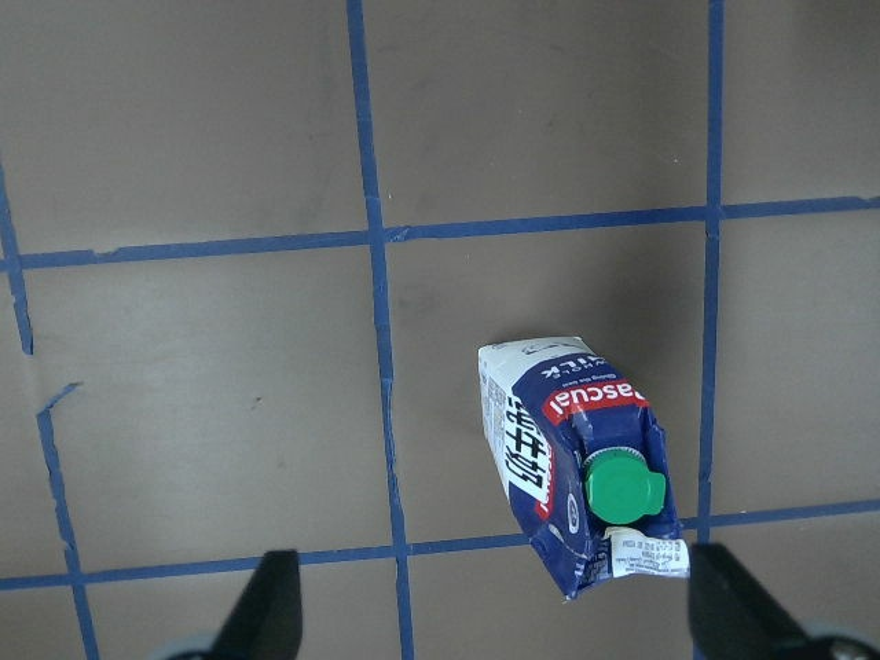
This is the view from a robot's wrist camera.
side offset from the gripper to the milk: 4.8cm to the right
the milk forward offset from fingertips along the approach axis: 12.6cm
